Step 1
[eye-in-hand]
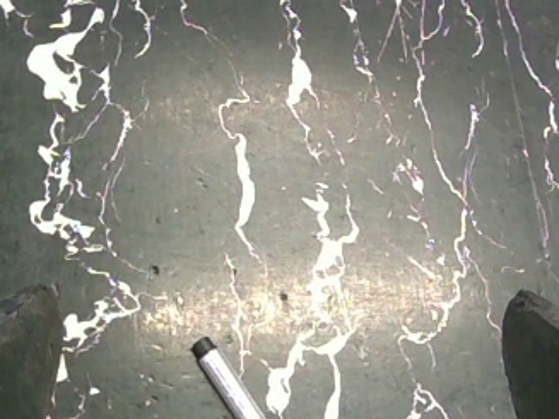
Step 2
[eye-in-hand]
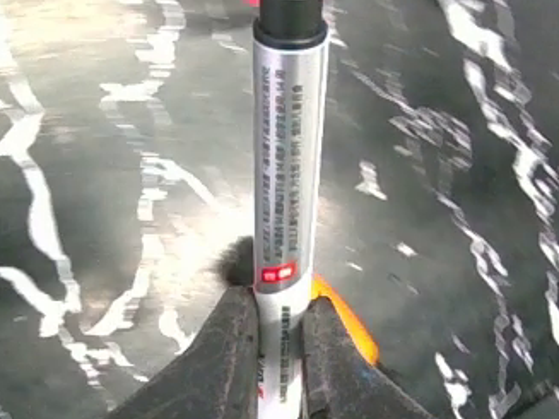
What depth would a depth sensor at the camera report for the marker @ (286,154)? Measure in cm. 10.8
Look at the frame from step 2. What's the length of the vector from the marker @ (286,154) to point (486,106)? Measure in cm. 24.2
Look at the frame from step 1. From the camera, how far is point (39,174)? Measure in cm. 35.8
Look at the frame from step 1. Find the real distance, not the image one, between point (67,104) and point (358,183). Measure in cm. 15.3
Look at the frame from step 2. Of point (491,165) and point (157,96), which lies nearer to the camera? point (157,96)
